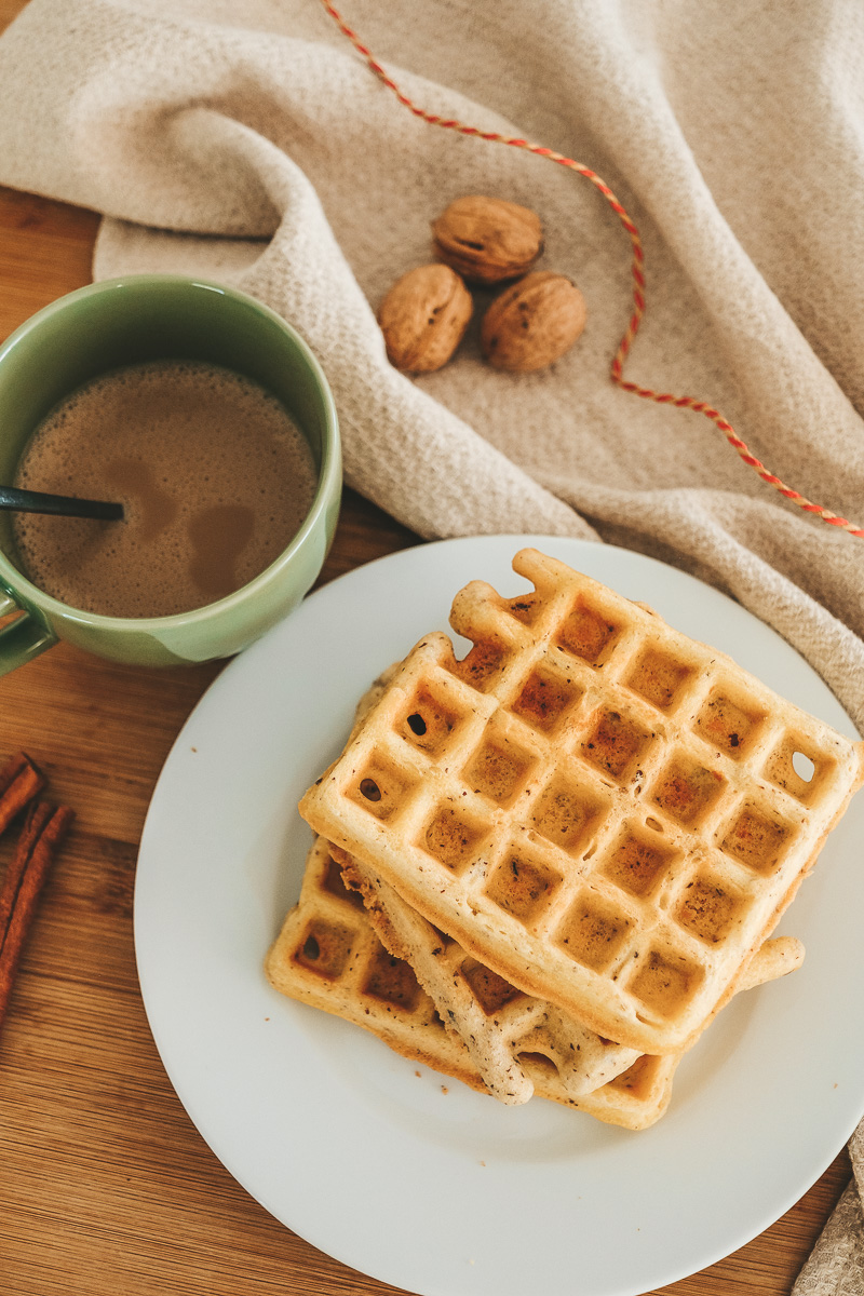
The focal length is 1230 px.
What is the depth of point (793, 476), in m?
0.44
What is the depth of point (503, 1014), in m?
0.35
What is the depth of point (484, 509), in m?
0.41
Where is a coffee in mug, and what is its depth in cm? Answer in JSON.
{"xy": [164, 485], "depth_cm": 37.3}
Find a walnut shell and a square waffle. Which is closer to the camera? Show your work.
Walnut shell: pixel (487, 239), depth ≈ 42.7 cm
Square waffle: pixel (409, 1016), depth ≈ 36.9 cm
Comparison: 36.9 < 42.7
Closer: square waffle
